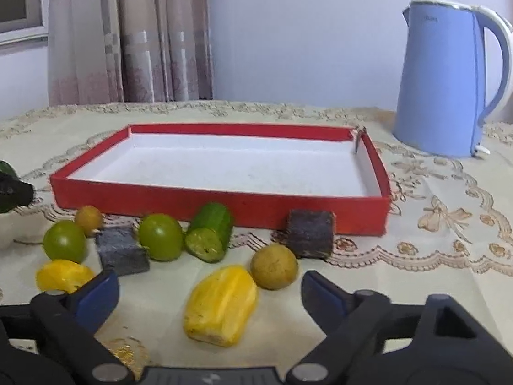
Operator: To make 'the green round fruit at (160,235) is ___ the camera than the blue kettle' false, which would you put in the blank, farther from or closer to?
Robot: Farther from
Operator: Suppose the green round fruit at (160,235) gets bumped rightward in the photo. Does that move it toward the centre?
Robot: Yes
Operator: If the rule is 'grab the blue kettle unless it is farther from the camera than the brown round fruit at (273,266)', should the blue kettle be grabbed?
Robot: No
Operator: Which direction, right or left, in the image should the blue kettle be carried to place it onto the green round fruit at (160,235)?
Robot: Left
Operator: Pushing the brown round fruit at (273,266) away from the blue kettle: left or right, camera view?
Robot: Left
